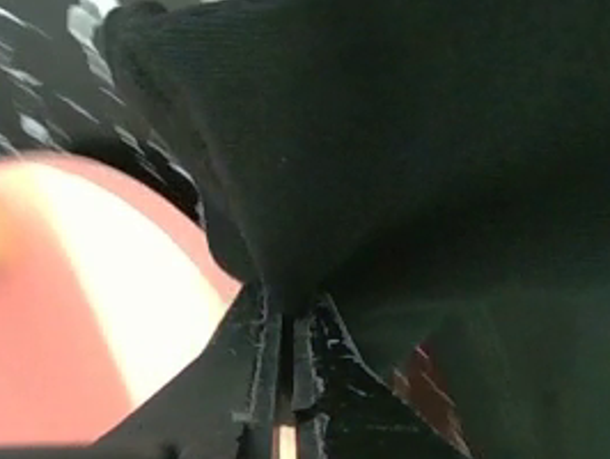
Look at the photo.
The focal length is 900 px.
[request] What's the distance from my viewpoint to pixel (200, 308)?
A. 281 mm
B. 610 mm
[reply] A
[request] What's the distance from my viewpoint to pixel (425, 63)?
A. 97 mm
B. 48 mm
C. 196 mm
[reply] C
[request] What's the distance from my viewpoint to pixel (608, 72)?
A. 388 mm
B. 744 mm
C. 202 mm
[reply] C
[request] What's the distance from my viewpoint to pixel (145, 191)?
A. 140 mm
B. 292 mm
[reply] B
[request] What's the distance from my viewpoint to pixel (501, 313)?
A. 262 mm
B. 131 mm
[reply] A
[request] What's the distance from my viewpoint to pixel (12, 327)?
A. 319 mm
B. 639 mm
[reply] A
